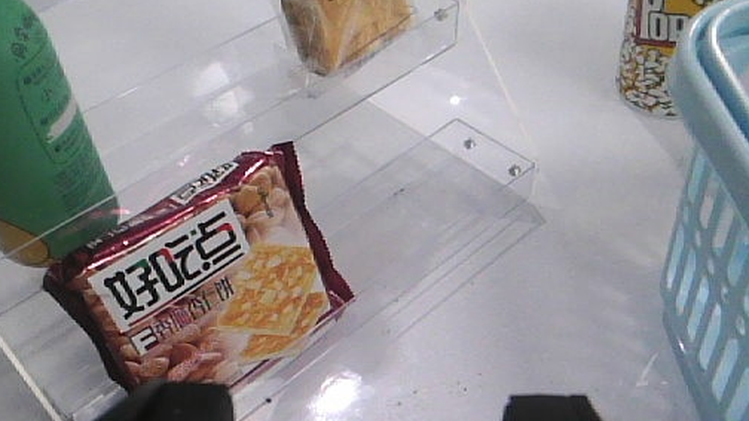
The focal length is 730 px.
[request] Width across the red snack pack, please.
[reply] Approx. 5.4 inches.
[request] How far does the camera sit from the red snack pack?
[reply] Approx. 15.2 inches.
